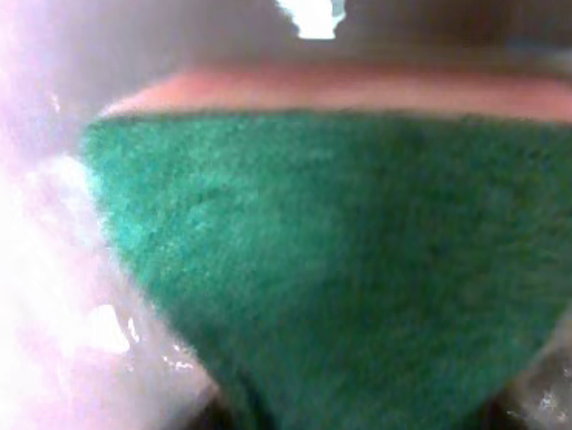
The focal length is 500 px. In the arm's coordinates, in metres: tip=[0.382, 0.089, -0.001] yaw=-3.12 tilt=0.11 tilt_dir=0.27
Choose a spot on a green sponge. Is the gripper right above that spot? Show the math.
Green sponge: at (357, 234)
Where the gripper would land: (351, 384)
Error right in the image ≈ 0.002 m
Error up in the image ≈ 0.039 m
Image right, in the arm's axes = (cos(yaw), sin(yaw)) = (cos(-3.12), sin(-3.12)) = (-1.000, -0.022)
Image up, in the arm's axes = (-sin(yaw), cos(yaw)) = (0.022, -1.000)
Move = error right × image right + error up × image up = 0.002 × (-1.000, -0.022) + 0.039 × (0.022, -1.000) = (-0.001, -0.039) m
New position = tip + move = (0.382, 0.089) + (-0.001, -0.039) = (0.381, 0.050) m
Length of the move = √((-0.001)² + (-0.039)²) = 0.039 m
Lined up (within 0.02 m)? 0.039 ≥ 0.02, so no
